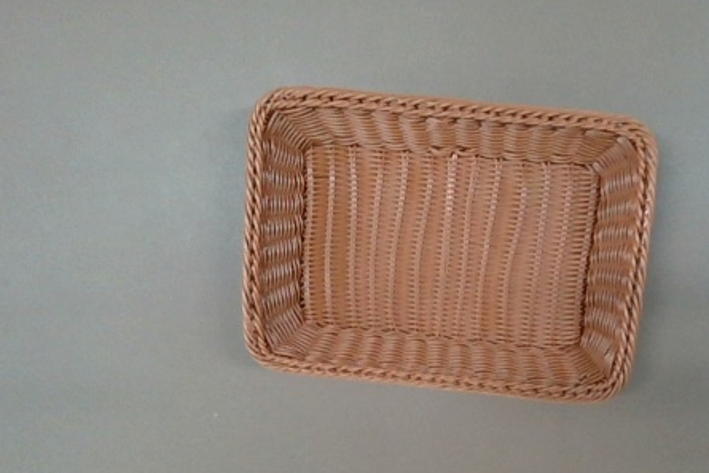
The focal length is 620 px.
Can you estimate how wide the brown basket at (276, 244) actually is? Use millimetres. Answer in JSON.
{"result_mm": 242}
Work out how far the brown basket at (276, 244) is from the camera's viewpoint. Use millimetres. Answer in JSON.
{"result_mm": 564}
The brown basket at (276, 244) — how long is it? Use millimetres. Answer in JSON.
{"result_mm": 347}
